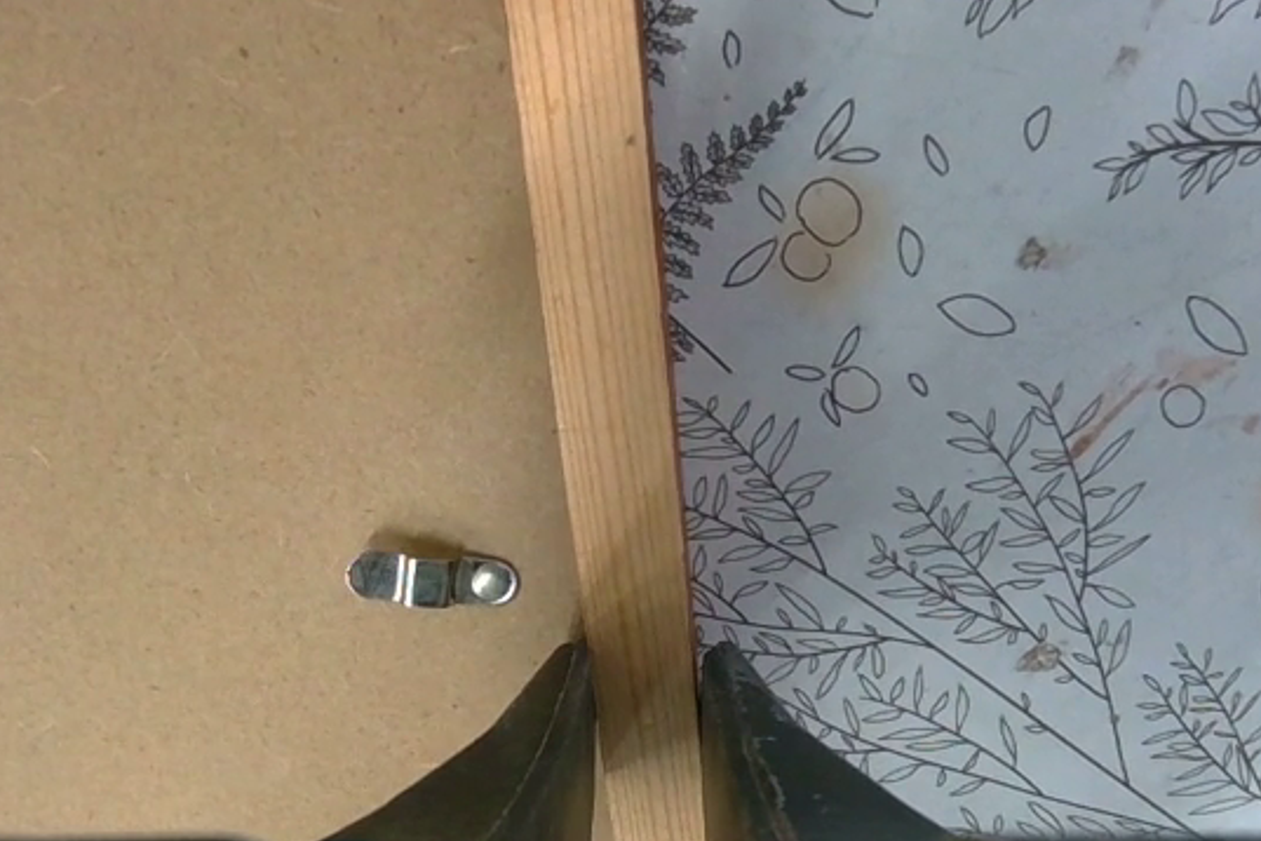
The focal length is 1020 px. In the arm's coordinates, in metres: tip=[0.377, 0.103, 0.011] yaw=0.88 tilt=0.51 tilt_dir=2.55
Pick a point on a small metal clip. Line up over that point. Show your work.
Small metal clip: at (390, 576)
Where the gripper would land: (647, 664)
Error right in the image ≈ -0.037 m
Error up in the image ≈ 0.013 m
Image right, in the arm's axes = (cos(yaw), sin(yaw)) = (cos(0.88), sin(0.88)) = (0.637, 0.771)
Image up, in the arm's axes = (-sin(yaw), cos(yaw)) = (-0.771, 0.637)
Move = error right × image right + error up × image up = -0.037 × (0.637, 0.771) + 0.013 × (-0.771, 0.637) = (-0.034, -0.020) m
New position = tip + move = (0.377, 0.103) + (-0.034, -0.020) = (0.343, 0.083) m
Length of the move = √((-0.034)² + (-0.020)²) = 0.039 m
Lined up already (within 0.02 m)? 0.039 ≥ 0.02, so no
